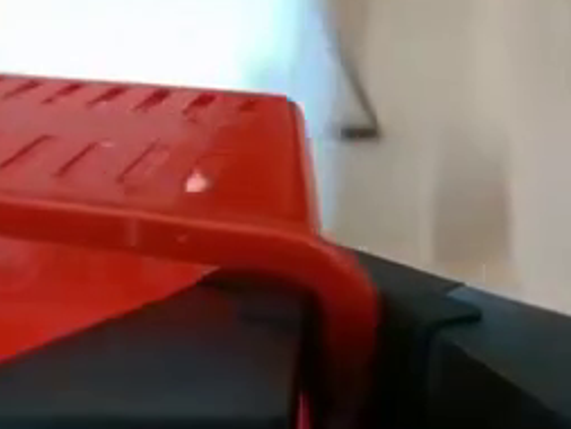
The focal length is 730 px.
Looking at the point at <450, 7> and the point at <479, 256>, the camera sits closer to the point at <479, 256>.
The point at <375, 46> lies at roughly 58.8 cm from the camera.
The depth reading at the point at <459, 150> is 52.4 cm.
